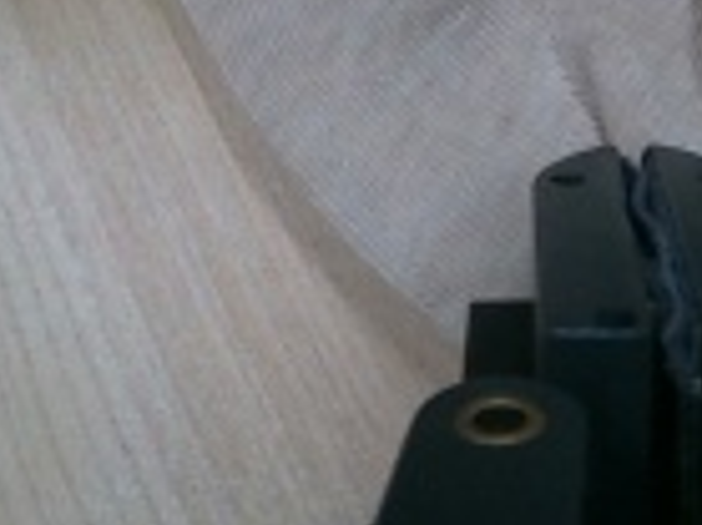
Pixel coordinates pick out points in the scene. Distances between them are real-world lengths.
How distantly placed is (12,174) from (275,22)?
0.109ft

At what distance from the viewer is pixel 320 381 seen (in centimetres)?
11.6

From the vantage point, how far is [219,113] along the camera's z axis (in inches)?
4.98

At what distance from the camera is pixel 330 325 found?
11.8 cm

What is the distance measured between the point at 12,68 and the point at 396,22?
0.049 metres

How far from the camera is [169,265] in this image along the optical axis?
0.403 feet

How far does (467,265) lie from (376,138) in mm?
16

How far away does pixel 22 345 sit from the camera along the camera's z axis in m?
0.124

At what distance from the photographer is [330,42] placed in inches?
4.66

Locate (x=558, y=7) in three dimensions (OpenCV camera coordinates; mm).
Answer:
(20, -25, 103)

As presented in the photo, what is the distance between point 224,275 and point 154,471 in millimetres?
21

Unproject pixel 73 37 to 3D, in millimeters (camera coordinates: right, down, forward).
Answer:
(-31, -26, 132)

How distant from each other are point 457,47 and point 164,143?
0.125 ft

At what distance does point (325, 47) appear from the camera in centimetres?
11.8

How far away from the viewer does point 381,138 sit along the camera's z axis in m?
0.106

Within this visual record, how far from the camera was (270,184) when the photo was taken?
0.123 meters

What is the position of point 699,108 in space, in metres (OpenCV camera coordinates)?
(0.032, -0.014, 0.097)

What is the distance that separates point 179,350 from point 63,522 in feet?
0.065
